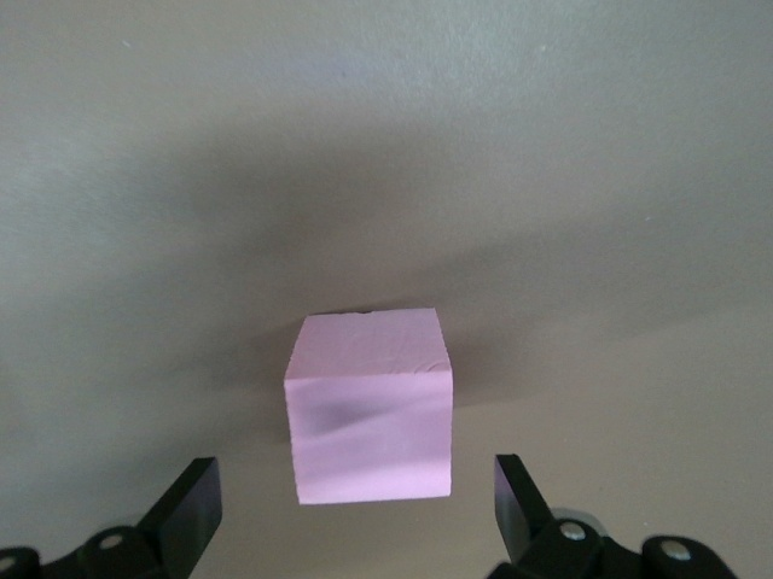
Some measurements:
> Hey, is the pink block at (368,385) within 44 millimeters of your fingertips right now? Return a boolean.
true
